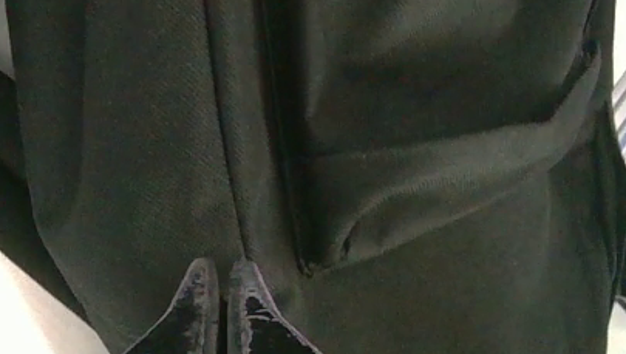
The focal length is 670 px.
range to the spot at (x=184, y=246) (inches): 6.9
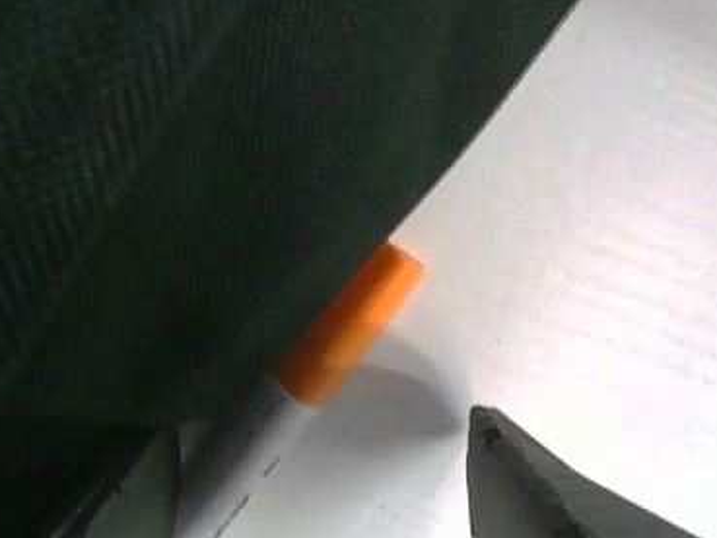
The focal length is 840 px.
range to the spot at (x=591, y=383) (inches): 6.1
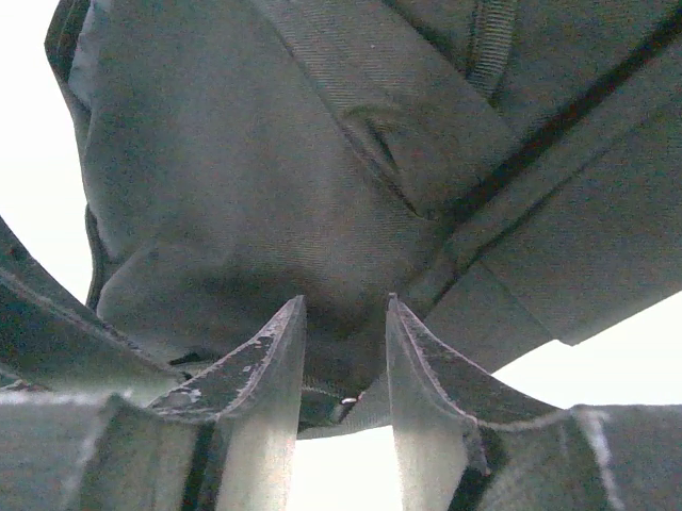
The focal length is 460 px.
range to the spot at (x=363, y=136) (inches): 6.8
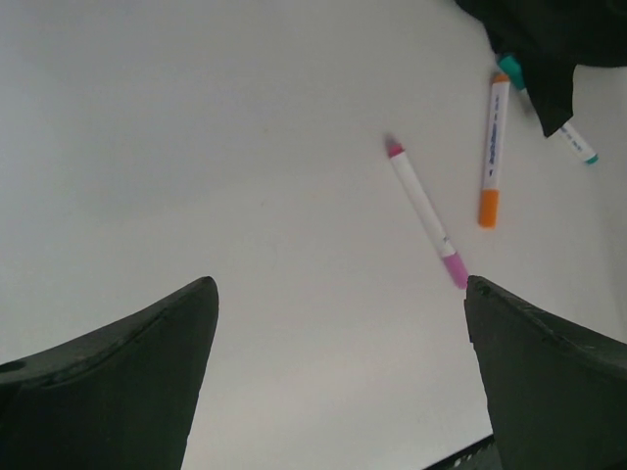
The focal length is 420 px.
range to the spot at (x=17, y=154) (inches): 10.2
